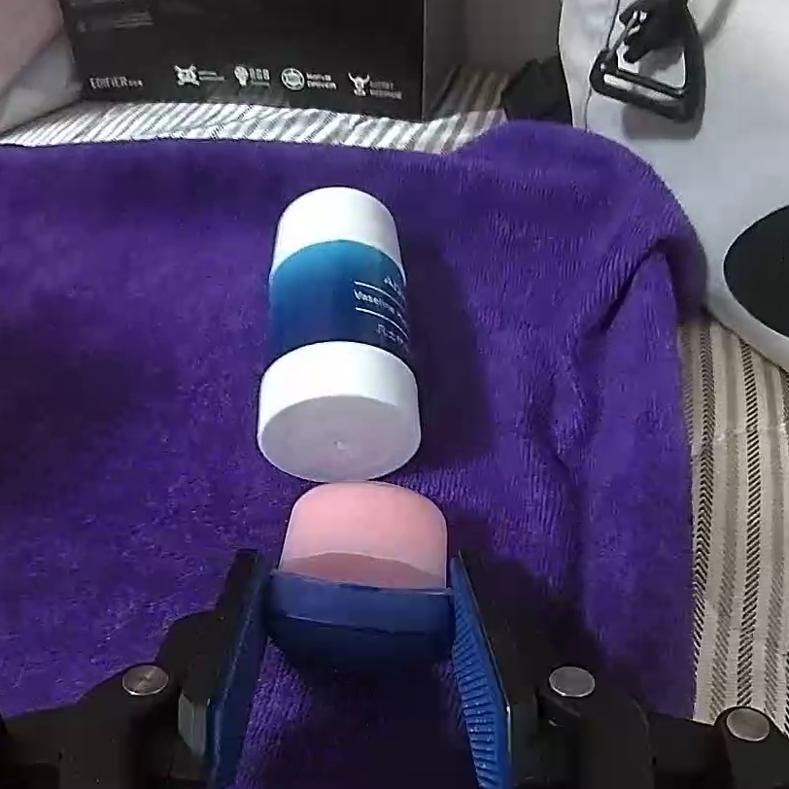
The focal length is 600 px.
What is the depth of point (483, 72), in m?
0.302
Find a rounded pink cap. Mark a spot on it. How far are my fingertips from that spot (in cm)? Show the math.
Where the fingertips would meet: pixel (365, 580), depth ≈ 12.9 cm
Rounded pink cap: pixel (365, 531), depth ≈ 11.5 cm
Ahead = object depth − fingertip depth = 11.5 − 12.9 = -1.4 cm
Right of the fingertips ≈ 0.0 cm
Down from the fingertips ≈ -1.4 cm
Distance = √(ahead² + right² + down²) = √((-1.4)² + 0.0² + (-1.4)²) = 2.0 cm
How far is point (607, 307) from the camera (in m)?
0.148
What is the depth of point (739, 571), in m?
0.130
